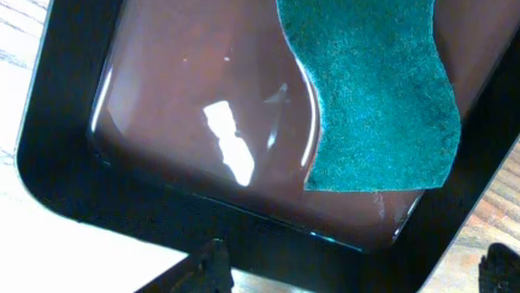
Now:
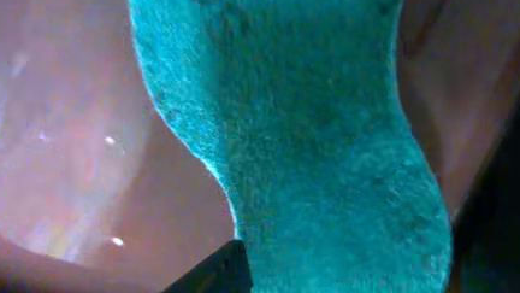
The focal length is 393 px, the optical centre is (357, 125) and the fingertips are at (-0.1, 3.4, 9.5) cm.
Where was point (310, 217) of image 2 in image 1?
[376, 107]
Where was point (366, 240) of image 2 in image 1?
[408, 125]
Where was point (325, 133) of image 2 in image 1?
[390, 52]
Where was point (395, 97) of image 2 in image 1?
[431, 32]
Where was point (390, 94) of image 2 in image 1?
[429, 30]
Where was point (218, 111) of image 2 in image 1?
[325, 35]
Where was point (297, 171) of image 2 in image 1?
[372, 75]
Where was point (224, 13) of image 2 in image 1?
out of view
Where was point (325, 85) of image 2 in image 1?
[393, 21]
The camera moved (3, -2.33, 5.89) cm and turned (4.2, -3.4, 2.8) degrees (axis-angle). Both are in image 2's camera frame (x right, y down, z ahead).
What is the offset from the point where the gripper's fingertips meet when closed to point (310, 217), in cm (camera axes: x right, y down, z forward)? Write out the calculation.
In image 1: (376, 107)
Lens distortion: small
With the camera's turn undone = (376, 107) rotated by (-4.2, 3.4, -2.8) degrees = (399, 134)
Disparity in x = 399 − 310 = 89 px
Pixels from centre = 399 − 357 = 42 px
Depth = (focal length × move right − pixels from centre × move ahead) ÷ disparity = (393 × 3 − 42 × 5.89) ÷ 89 = (1179 − 247.38) ÷ 89 = 931.62 ÷ 89 = 10.5 cm
Right of the camera = (x − centre x) × depth ÷ focal length = (310 − 357) × 10.5 ÷ 393 = -1.3 cm
Down from the camera = (y − centre y) × depth ÷ focal length = (217 − 125) × 10.5 ÷ 393 = 2.5 cm
From the fingertips = (right, down, depth) − fingertips = (-1.3, 2.5, 10.5) − (-0.1, 3.4, 9.5) = (-1.2, -0.9, 1.0) cm
Would closing now pinch that exact spot? maybe
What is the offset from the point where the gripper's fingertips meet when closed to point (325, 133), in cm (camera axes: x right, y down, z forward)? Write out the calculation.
In image 1: (390, 52)
Lens distortion: small
With the camera's turn undone = (390, 52) rotated by (-4.2, 3.4, -2.8) degrees = (410, 79)
Disparity in x = 410 − 325 = 85 px
Pixels from centre = 410 − 357 = 53 px
Depth = (focal length × move right − pixels from centre × move ahead) ÷ disparity = (393 × 3 − 53 × 5.89) ÷ 85 = (1179 − 312.17) ÷ 85 = 866.83 ÷ 85 = 10.2 cm
Right of the camera = (x − centre x) × depth ÷ focal length = (325 − 357) × 10.2 ÷ 393 = -0.8 cm
Down from the camera = (y − centre y) × depth ÷ focal length = (133 − 125) × 10.2 ÷ 393 = 0.2 cm
From the fingertips = (right, down, depth) − fingertips = (-0.8, 0.2, 10.2) − (-0.1, 3.4, 9.5) = (-0.7, -3.2, 0.7) cm
Would closing now pinch that exact spot? no
